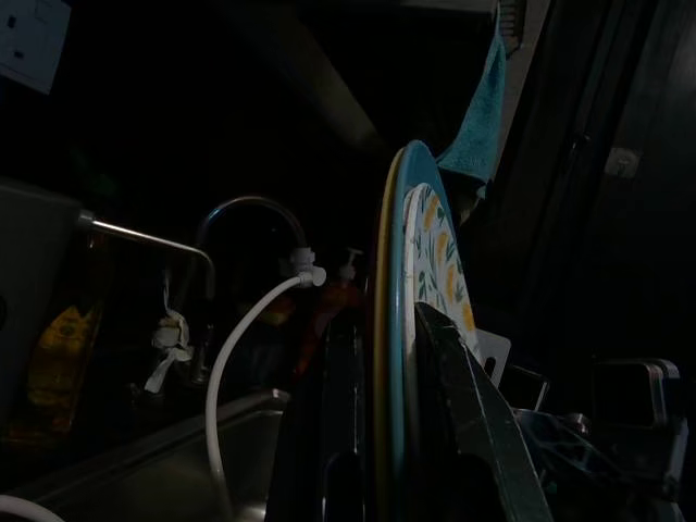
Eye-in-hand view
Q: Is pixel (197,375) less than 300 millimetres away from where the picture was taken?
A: No
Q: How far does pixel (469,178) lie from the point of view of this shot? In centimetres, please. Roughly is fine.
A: 60
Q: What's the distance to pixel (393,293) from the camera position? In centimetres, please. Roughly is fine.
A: 9
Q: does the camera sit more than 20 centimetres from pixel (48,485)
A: Yes
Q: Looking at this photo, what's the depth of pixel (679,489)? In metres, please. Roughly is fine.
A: 0.24
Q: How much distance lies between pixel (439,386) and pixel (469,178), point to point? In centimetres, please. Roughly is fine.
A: 56
